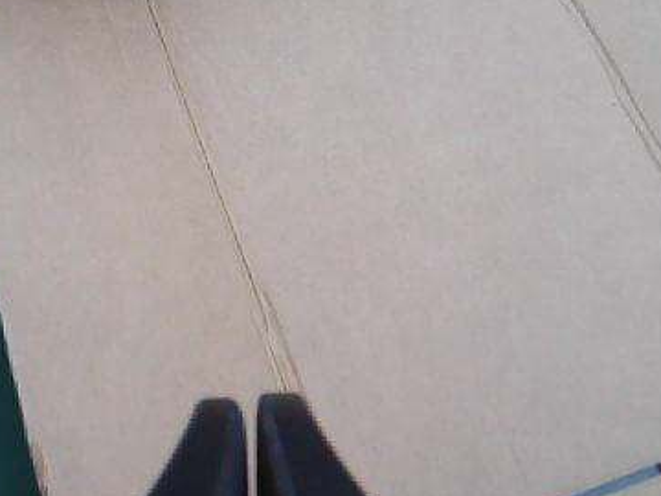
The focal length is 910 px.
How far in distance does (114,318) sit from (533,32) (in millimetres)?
220

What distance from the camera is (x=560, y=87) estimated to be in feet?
1.309

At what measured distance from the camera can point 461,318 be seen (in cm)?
35.9

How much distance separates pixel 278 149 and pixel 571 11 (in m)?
0.146

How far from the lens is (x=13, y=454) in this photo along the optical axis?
1.075 ft

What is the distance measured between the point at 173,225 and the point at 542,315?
0.489 feet

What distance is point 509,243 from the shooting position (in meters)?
0.372

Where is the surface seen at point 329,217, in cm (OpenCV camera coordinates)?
(0.0, -1.2, 37.1)

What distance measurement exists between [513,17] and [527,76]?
3.0 cm

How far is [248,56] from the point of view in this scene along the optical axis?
39.5 centimetres

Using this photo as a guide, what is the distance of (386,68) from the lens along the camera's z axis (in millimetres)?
397

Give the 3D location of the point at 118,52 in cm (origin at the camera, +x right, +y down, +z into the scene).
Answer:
(-9.3, -8.6, 39.0)

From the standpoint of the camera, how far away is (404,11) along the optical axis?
0.408m

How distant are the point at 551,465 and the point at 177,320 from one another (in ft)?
0.485

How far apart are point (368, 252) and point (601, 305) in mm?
91

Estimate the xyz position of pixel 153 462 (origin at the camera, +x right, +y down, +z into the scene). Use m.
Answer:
(-0.064, 0.077, 0.325)

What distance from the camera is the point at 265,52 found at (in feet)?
1.301

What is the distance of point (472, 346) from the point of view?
1.168ft
